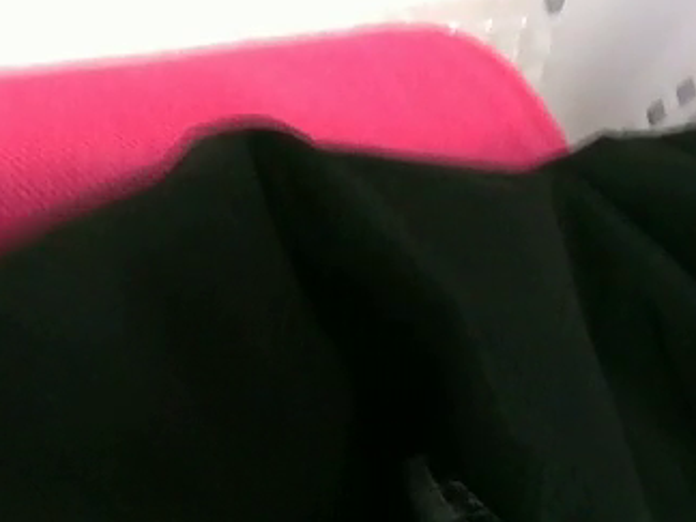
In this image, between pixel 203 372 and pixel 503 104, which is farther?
pixel 503 104

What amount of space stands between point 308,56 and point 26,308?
0.119m

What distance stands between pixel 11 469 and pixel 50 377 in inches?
0.45

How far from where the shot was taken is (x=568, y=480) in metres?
0.107

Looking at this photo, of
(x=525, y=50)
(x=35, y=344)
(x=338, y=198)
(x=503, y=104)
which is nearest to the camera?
(x=35, y=344)

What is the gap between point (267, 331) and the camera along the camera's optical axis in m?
0.107

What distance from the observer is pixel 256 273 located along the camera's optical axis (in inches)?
4.36

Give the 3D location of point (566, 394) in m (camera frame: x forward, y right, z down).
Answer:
(0.114, 0.030, 0.018)

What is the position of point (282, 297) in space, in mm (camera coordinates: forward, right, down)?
(110, -9, 5)

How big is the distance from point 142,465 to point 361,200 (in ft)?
0.151

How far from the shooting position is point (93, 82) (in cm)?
15.3

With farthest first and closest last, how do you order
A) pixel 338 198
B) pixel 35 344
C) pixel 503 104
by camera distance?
pixel 503 104 > pixel 338 198 > pixel 35 344

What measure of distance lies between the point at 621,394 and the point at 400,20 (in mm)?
160

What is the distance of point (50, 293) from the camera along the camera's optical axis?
10.0 cm

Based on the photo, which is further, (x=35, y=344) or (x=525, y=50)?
(x=525, y=50)

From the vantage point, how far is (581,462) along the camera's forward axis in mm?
109

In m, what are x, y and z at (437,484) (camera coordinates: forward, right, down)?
(0.107, 0.012, 0.029)

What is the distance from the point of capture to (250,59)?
18.7 centimetres

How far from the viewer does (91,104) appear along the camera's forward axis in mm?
147

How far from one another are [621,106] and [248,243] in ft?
0.656

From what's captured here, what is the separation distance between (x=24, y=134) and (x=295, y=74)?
0.244 ft

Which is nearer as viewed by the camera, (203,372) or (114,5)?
(203,372)

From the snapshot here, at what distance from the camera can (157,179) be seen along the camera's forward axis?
0.394 feet
